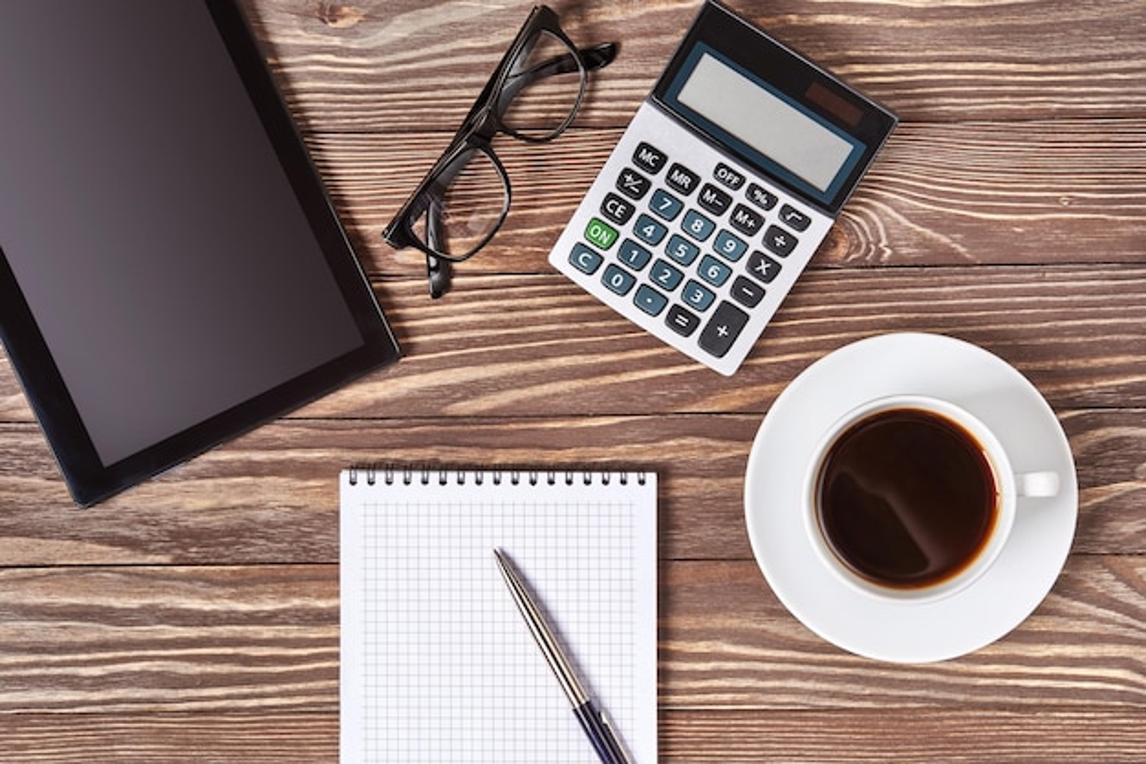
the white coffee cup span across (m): 0.091
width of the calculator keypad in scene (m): 0.097
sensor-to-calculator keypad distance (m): 0.774
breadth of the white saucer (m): 0.144
